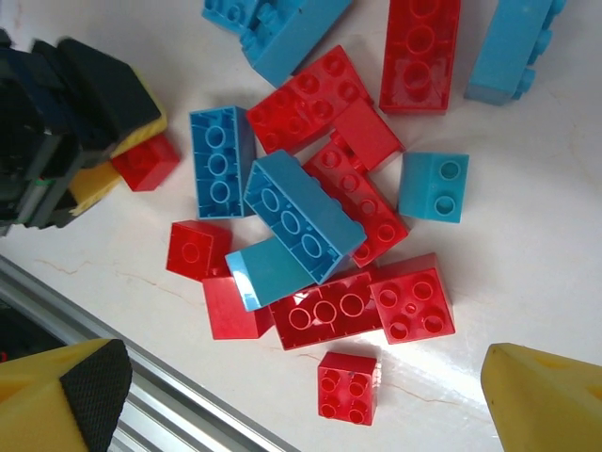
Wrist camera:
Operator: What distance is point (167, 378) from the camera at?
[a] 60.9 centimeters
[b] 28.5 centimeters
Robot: [b]
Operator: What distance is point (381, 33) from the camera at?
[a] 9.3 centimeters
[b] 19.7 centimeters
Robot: [b]
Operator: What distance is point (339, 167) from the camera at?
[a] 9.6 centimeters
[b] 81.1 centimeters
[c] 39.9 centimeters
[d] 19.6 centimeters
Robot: [d]
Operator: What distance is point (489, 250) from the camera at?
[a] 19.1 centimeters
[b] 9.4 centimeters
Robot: [a]
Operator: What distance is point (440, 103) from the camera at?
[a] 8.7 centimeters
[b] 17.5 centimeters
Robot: [b]
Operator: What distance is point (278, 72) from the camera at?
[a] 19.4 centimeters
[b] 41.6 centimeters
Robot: [a]
